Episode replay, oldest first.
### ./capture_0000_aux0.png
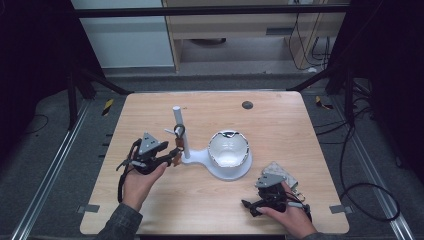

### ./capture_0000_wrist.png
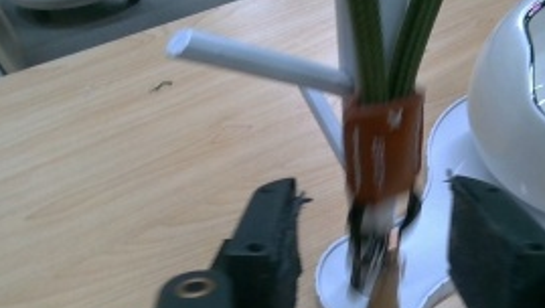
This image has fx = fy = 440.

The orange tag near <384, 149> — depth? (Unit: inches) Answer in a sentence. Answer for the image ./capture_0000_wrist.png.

From the lens, the orange tag near <384, 149> is about 4.3 inches away.

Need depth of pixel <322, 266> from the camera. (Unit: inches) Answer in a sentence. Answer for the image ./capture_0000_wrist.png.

The distance from the camera to pixel <322, 266> comes out to 8.8 inches.

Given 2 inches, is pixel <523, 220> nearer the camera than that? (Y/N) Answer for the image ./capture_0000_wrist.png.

N

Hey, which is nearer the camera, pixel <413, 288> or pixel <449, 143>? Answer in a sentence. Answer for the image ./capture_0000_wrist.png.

Comparing pixel <413, 288> and pixel <449, 143>, the smaller distance from the camera belongs to pixel <413, 288>.

